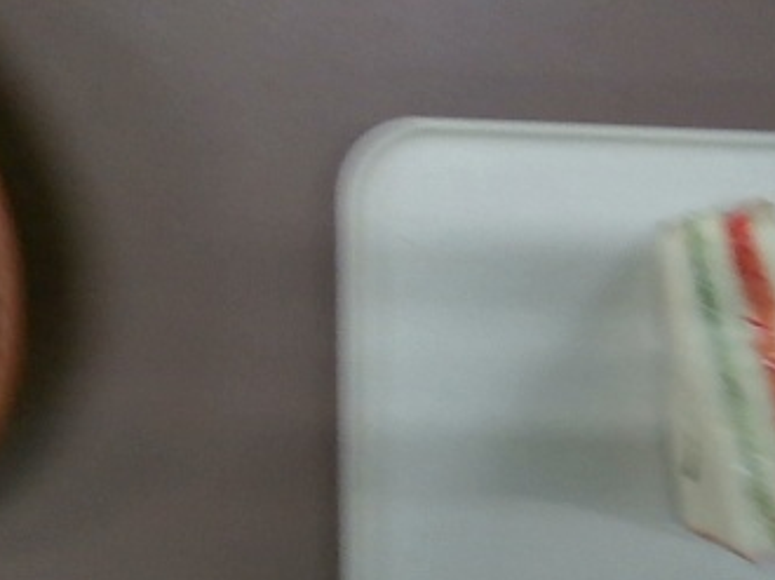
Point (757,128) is 0.0cm above the table.
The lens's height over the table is 39.4cm.
